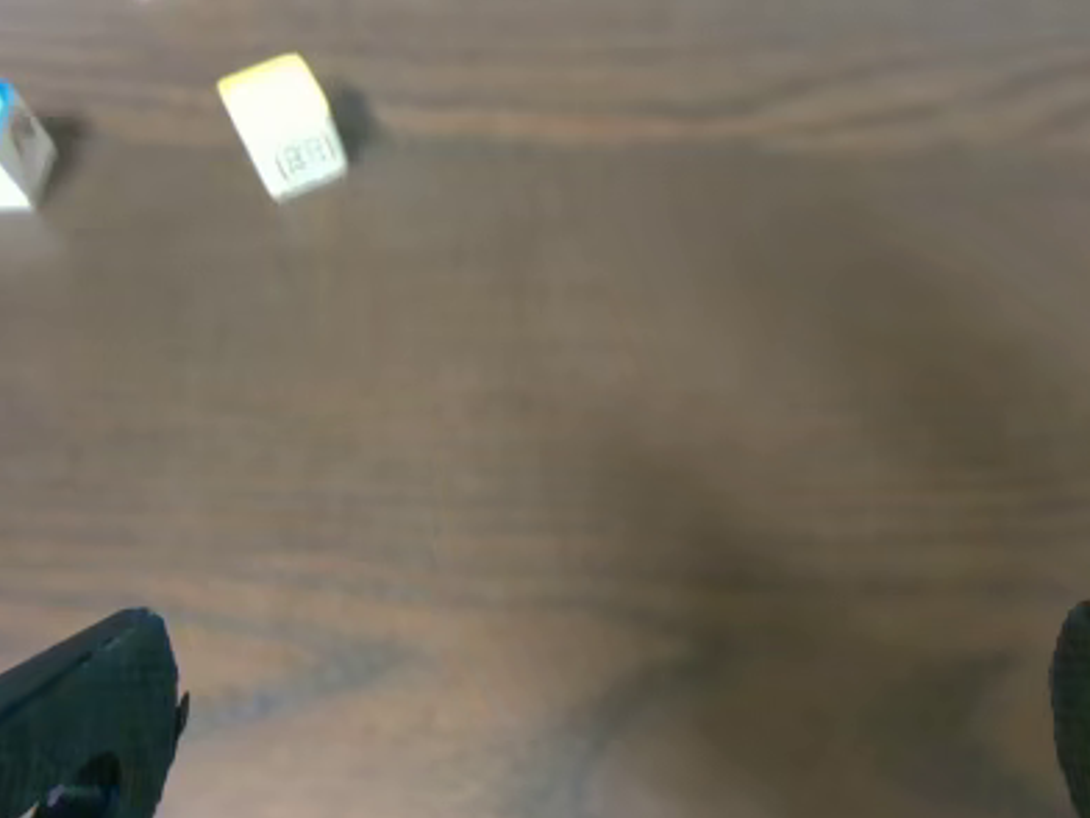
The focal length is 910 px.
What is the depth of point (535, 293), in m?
0.30
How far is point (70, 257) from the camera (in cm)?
30.5
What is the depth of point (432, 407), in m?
0.28
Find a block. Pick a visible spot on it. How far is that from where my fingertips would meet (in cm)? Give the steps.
Where the fingertips would meet: at (598, 678), depth: about 9.5 cm
Block: at (271, 95), depth: about 30.2 cm
Ahead = object depth - fingertip depth = 30.2 - 9.5 = 20.7 cm
Right of the fingertips: about -11.1 cm
Down from the fingertips: about -11.9 cm
Total distance = sqrt(ahead^2 + right^2 + down^2) = sqrt(20.7^2 + (-11.1)^2 + (-11.9)^2) = 26.3 cm
